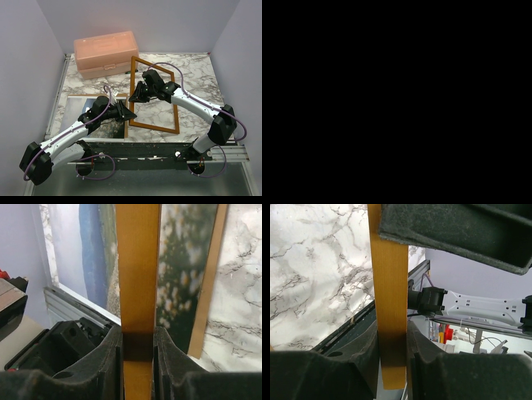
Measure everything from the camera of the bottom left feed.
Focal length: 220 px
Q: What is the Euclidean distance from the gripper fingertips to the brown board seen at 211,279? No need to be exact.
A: Approx. 17 cm.
